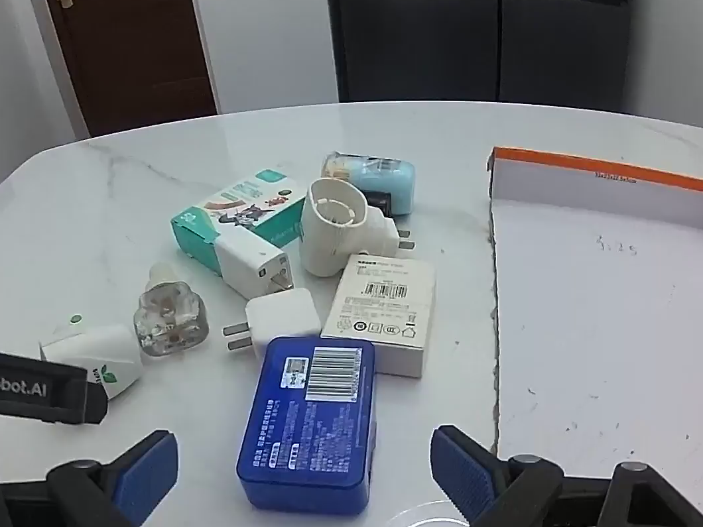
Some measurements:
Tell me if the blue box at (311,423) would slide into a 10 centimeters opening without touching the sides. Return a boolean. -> True
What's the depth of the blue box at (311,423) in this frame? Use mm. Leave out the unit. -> 226
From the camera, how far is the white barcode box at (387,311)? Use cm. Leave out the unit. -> 28.2
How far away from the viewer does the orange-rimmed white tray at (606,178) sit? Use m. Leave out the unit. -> 0.347
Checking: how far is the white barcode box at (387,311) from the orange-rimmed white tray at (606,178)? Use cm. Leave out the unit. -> 24.1
